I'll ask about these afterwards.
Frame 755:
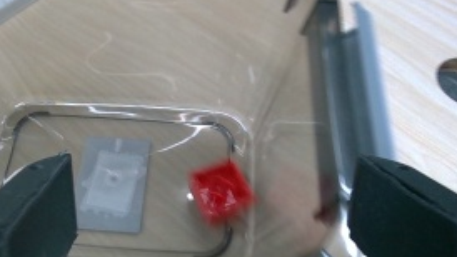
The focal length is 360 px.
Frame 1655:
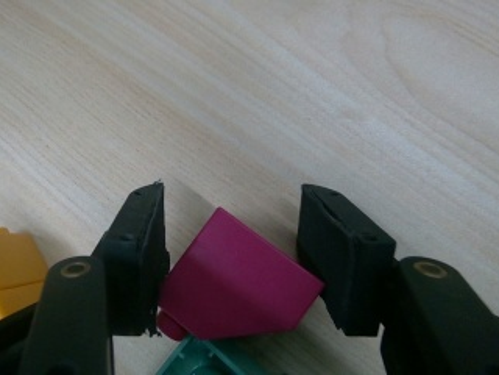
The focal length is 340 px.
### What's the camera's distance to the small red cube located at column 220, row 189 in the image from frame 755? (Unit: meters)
0.243

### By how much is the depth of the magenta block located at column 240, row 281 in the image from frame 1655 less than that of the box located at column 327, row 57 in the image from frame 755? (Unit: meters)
0.072

